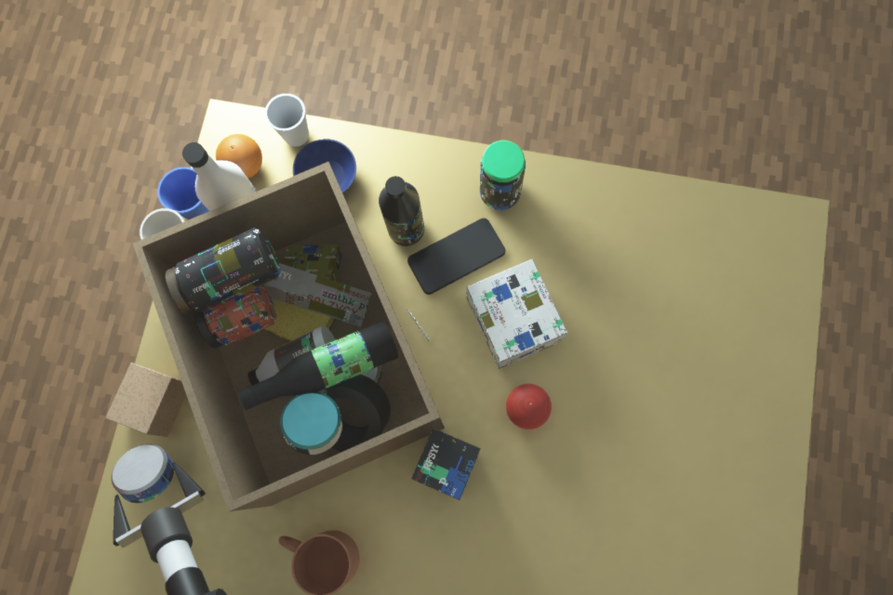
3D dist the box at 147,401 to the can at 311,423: 28.4 centimetres.
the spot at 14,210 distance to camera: 202.1 centimetres.
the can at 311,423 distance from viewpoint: 106.8 centimetres.
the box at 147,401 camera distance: 116.3 centimetres.
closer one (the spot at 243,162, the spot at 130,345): The spot at 243,162.
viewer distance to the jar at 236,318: 110.7 centimetres.
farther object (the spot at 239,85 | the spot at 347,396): The spot at 239,85.
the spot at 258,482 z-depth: 114.4 centimetres.
